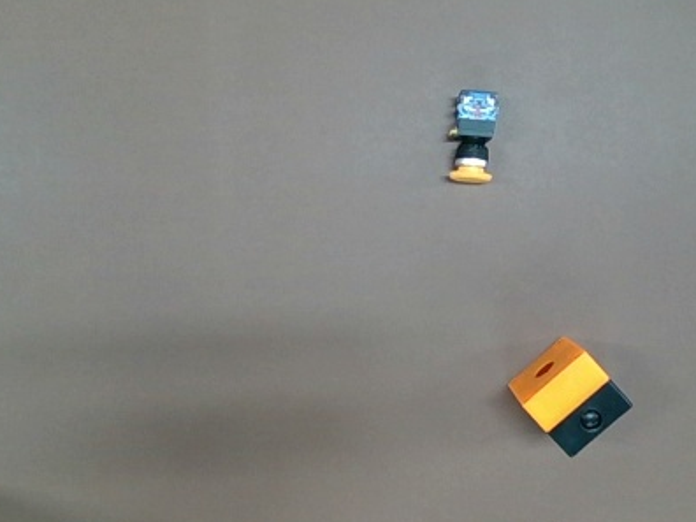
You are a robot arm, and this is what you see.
**Tell me how far into the scene the surface at column 58, row 394 sits, measured from the camera. (Unit: m)**
approx. 0.670 m

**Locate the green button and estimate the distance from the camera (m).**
not visible

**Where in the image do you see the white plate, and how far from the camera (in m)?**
not in the image

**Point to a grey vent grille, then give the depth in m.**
no grey vent grille in view

**depth of the yellow-orange-capped button at column 477, row 136
(Unit: m)**
approx. 0.602 m

